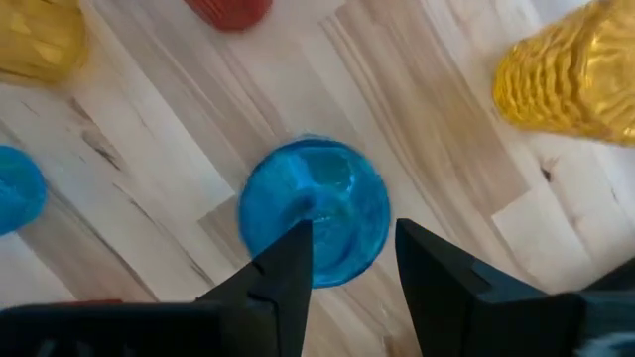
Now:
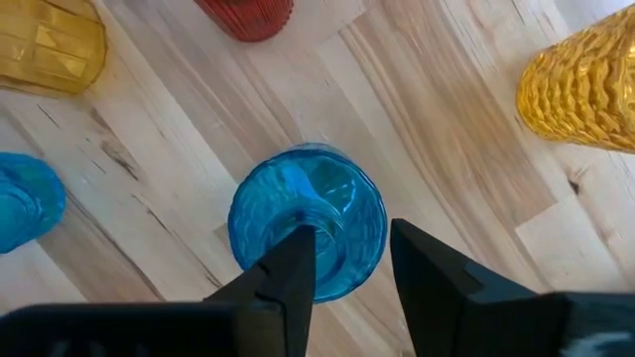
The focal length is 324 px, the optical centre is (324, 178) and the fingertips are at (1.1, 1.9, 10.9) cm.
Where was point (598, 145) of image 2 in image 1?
[565, 133]
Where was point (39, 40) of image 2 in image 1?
[14, 27]
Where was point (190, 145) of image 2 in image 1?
[173, 135]
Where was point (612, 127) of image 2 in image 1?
[576, 115]
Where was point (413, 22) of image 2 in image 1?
[392, 14]
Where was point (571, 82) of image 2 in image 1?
[540, 73]
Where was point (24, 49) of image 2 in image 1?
out of view
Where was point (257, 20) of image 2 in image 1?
[236, 8]
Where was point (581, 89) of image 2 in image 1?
[549, 80]
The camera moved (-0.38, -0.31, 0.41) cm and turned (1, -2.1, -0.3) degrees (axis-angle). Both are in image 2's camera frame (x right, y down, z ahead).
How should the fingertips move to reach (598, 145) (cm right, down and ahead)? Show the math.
In image 1: (565, 133)
Lens distortion: small, but the shift is too small to rely on once the turn is undone
Depth ≈ 15.7 cm
Right of the camera ≈ 13.5 cm
Down from the camera ≈ -1.6 cm
From the fingertips = (right, down, depth) - fingertips = (13.5, -1.6, 15.7) - (1.1, 1.9, 10.9) = (12.4, -3.5, 4.8) cm
If I closed now, would that point be between the fingertips? no
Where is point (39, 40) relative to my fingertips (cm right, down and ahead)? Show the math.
In image 1: (14, 27)
Lens distortion: small
Corrected for the turn = (14, 27) rotated by (-1, 2.1, 0.3) degrees = (39, 37)
Disparity in y = 37 - 40 = -3 px, too small to triangulate
Depth ≈ 14.9 cm
Right of the camera ≈ -13.3 cm
Down from the camera ≈ -6.4 cm
From the fingertips = (right, down, depth) - fingertips = (-13.3, -6.4, 14.9) - (1.1, 1.9, 10.9) = (-14.4, -8.3, 4.0) cm
If I closed now, would that point be between the fingertips? no
